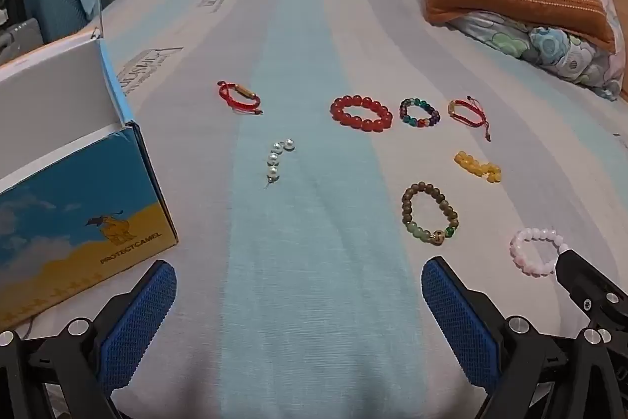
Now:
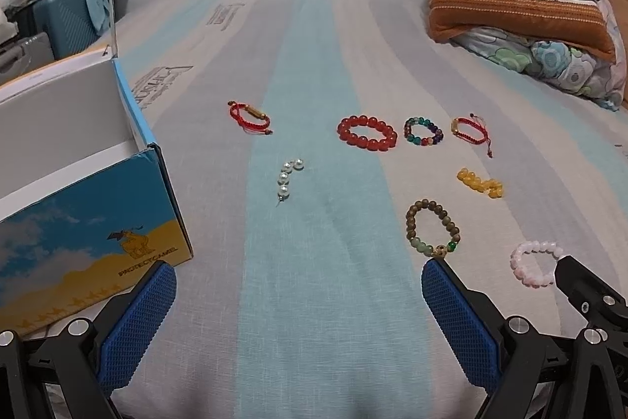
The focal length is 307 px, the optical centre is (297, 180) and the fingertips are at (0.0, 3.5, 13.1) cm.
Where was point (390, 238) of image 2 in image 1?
[381, 223]
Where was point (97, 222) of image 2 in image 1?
[75, 208]
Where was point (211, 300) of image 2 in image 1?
[194, 289]
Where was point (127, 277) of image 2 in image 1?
[108, 265]
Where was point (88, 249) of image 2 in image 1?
[67, 237]
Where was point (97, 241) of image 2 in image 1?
[76, 228]
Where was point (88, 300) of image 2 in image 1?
[70, 290]
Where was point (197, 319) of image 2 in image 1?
[180, 310]
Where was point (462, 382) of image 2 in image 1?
[457, 375]
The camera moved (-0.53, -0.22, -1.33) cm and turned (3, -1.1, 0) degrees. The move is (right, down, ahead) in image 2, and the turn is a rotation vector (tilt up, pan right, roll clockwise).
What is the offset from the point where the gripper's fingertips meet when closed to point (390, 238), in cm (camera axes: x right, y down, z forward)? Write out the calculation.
Same point in image 1: (381, 223)
Lens distortion: small
Without the rotation = (381, 223) rotated by (-3, 1.1, 0) degrees = (388, 240)
Shift in x = 388 - 390 = -2 px, too small to triangulate
Depth ≈ 26.8 cm
Right of the camera ≈ 8.5 cm
Down from the camera ≈ 5.3 cm
From the fingertips = (right, down, depth) - fingertips = (8.5, 5.3, 26.8) - (0.0, 3.5, 13.1) = (8.5, 1.8, 13.7) cm
Between the fingers? no
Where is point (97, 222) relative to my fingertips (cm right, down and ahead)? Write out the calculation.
Same point in image 1: (75, 208)
Lens distortion: too large to triangulate
Depth ≈ 16.8 cm
Right of the camera ≈ -13.0 cm
Down from the camera ≈ 2.8 cm
From the fingertips = (right, down, depth) - fingertips = (-13.0, 2.8, 16.8) - (0.0, 3.5, 13.1) = (-13.0, -0.7, 3.7) cm
Between the fingers? no
